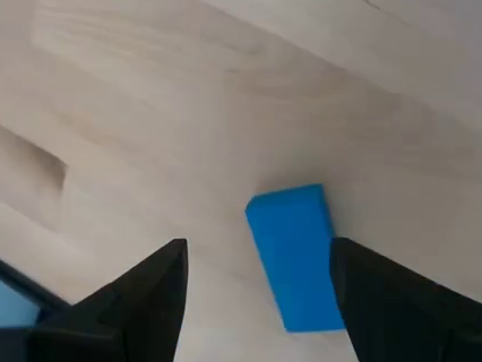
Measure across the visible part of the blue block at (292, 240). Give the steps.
Real size ≈ 5.9 cm
Opposite edges: (283, 189), (310, 331)
Size in pixels = sqrt((310 - 283)^2 + (331 - 189)^2) = 145 px
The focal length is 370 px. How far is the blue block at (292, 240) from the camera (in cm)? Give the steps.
Depth = focal length * real size / size in pixels = 370 * 5.9 / 145 = 15.1 cm
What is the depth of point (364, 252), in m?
0.092
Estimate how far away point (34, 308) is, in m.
0.229
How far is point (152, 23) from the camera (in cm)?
14.0
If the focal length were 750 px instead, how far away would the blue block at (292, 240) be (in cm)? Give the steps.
Depth = focal length * real size / size in pixels = 750 * 5.9 / 145 = 30.5 cm
